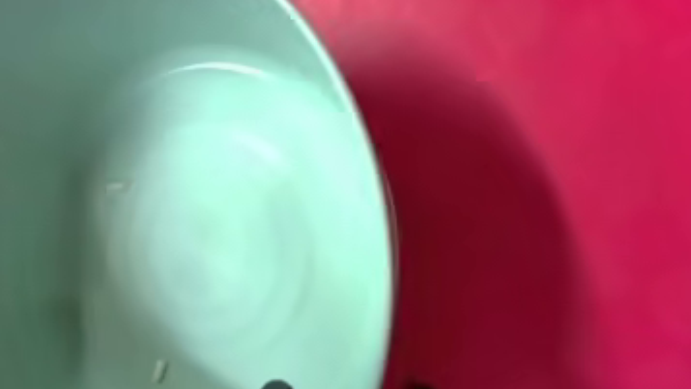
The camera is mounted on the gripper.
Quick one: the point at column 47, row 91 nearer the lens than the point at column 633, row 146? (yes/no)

No

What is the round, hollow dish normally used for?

Holding or serving food

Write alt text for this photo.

A blurry close-up of a pale green bowl casting a dark shadow on a bright pinkish-red surface.

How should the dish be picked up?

Grip it gently by the rim

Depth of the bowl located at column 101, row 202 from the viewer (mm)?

Somewhere near 156 mm.

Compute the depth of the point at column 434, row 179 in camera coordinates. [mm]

It's about 134 mm away.

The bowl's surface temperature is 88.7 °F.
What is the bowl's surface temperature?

The bowl's surface temperature is 88.7 °F.

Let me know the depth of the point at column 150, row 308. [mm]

It's 153 mm away.

